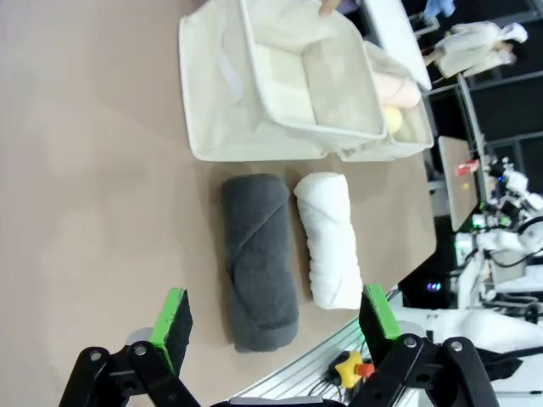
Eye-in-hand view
Depth check: which is nearer the camera, the surface at (88, 365) or the grey towel at (259, 258)?

The surface at (88, 365).

Depth check: which is nearer the camera, the surface at (443, 119) or the surface at (117, 112)?

The surface at (117, 112).

Depth check: which is nearer the camera, the surface at (478, 114) or the surface at (186, 326)?

The surface at (186, 326).

Depth check: which is nearer the camera, the surface at (400, 277) or the surface at (78, 53)?

The surface at (78, 53).

Compute the norm of the vector from the surface at (478, 114) to the grey towel at (259, 258). Give it in cm.

408.2 centimetres.

